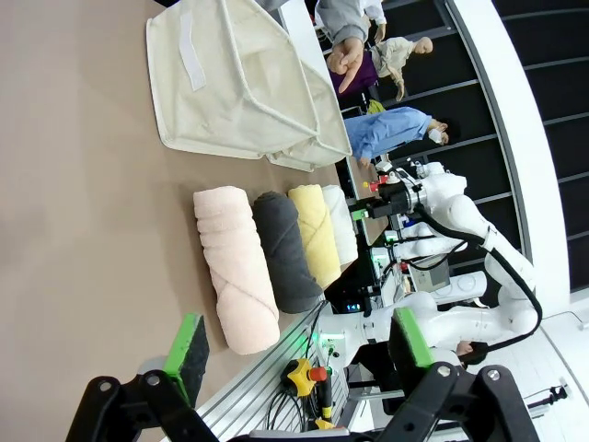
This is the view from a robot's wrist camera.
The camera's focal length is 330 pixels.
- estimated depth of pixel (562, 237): 329 cm
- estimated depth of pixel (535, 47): 298 cm
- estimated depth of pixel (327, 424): 85 cm
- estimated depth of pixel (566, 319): 317 cm
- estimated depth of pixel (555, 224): 331 cm
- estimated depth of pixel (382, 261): 209 cm
